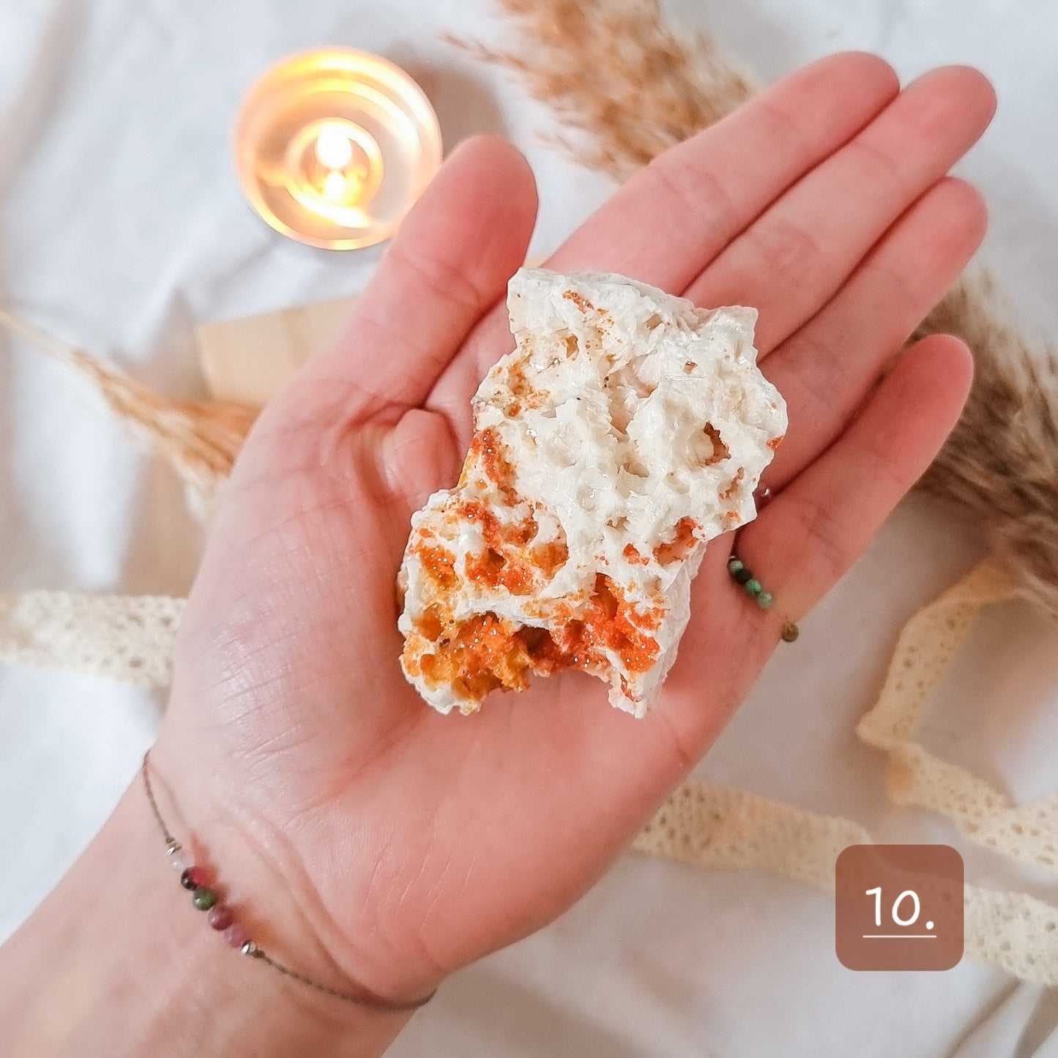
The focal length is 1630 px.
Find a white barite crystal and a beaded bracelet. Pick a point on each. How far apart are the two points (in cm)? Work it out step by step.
White barite crystal: at (586, 491), depth ≈ 23.0 cm
Beaded bracelet: at (235, 928), depth ≈ 25.6 cm
Difference in the image plane ≈ 8.7 cm
Depth difference = 25.6 − 23.0 = 2.6 cm
Total distance = √(difference in the image plane² + depth difference²) = √(8.7² + 2.6²) = 9.1 cm
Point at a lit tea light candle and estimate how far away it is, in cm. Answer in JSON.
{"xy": [337, 147], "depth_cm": 31.5}
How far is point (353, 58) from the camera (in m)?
0.313
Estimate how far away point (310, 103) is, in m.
0.319
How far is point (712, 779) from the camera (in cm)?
30.1
